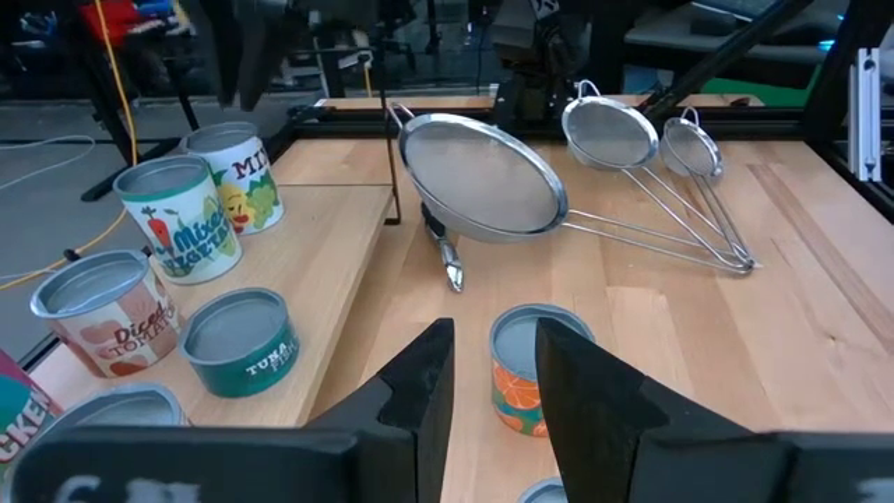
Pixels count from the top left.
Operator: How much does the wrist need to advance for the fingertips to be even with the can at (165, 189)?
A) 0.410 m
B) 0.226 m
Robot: B
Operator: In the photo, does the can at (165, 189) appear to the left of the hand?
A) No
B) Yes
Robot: B
